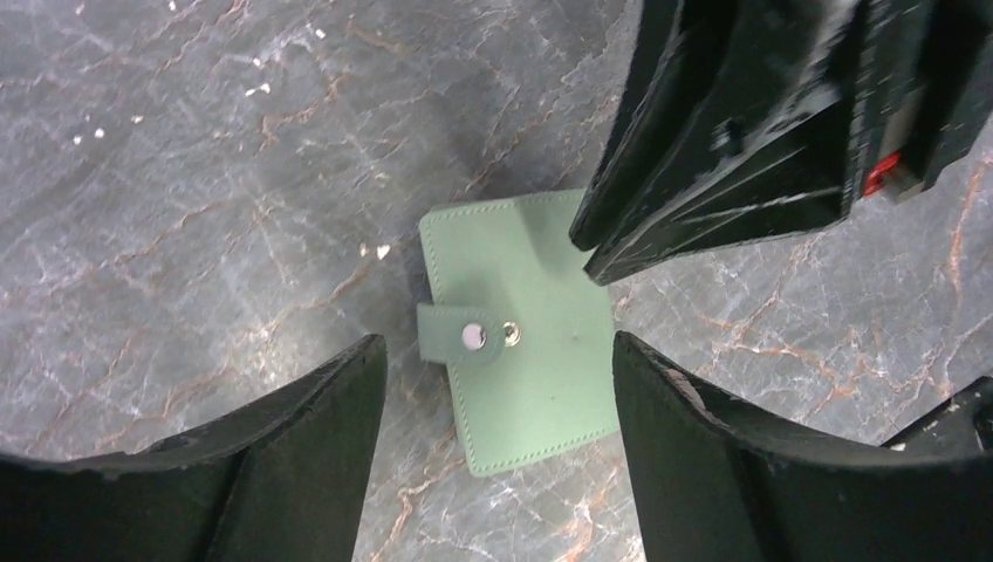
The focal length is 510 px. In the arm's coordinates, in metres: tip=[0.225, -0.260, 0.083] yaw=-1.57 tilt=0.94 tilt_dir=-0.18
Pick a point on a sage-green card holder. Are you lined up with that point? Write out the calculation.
Sage-green card holder: pixel (515, 327)
Where the gripper would land if lowered vertically: (474, 336)
Gap right in the image ~ 0.018 m
Gap up in the image ~ 0.003 m
Image right, in the arm's axes = (cos(yaw), sin(yaw)) = (cos(-1.57), sin(-1.57)) = (0.001, -1.000)
Image up, in the arm's axes = (-sin(yaw), cos(yaw)) = (1.000, 0.001)
Move = gap right * image right + gap up * image up = 0.018 * (0.001, -1.000) + 0.003 * (1.000, 0.001) = (0.003, -0.018) m
Goal = tip + move = (0.225, -0.260) + (0.003, -0.018) = (0.228, -0.278) m
Length of the move = sqrt(0.003**2 + (-0.018)**2) = 0.018 m
Lined up (within 0.02 m)? 0.018 < 0.02, so yes
